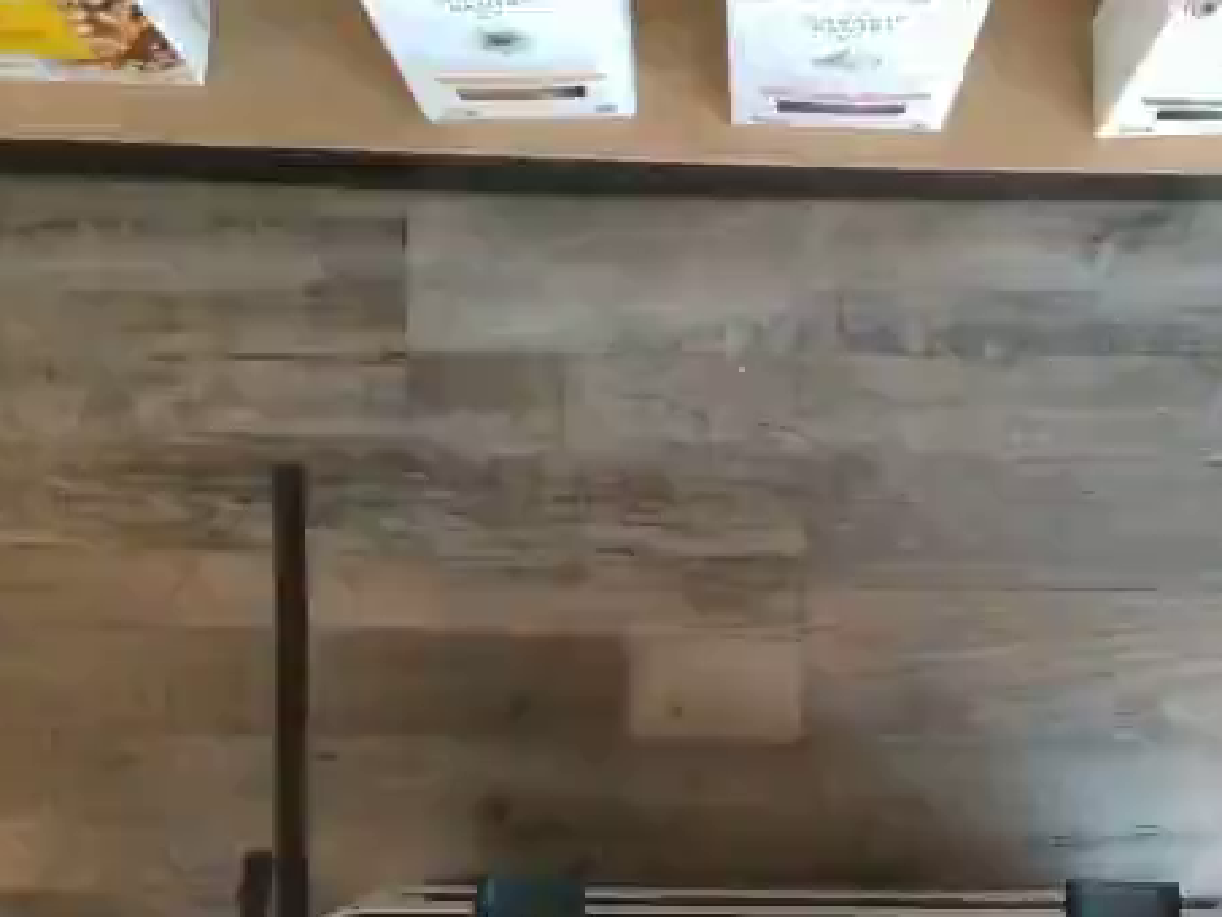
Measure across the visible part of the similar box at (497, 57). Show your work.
Real span ≈ 12.2 cm
Edges: (395, 57), (632, 57)
Apparent span = 632 − 395 = 237 px
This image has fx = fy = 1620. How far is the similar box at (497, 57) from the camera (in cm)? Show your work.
Distance = focal length × real span / apparent span = 1620 × 12.2 / 237 = 83.4 cm
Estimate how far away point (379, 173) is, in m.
0.989
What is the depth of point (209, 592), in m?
1.002
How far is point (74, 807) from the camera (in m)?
1.002
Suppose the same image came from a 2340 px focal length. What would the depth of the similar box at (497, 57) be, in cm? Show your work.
Distance = focal length × real span / apparent span = 2340 × 12.2 / 237 = 120.5 cm
